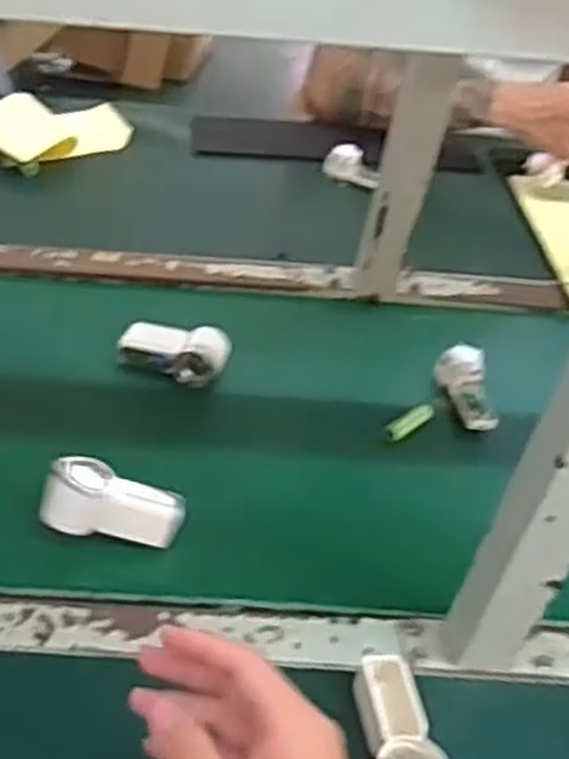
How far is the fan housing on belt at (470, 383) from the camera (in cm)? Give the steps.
Edge pixels: (458, 343), (477, 434)
True size ≈ 8.4 cm
Apparent size = √((477 − 458)² + (434 − 343)²) = 93 px
Focal length ≈ 920 px
Distance from the camera = focal length × true size ÷ apparent size = 920 × 8.4 ÷ 93 = 83.1 cm
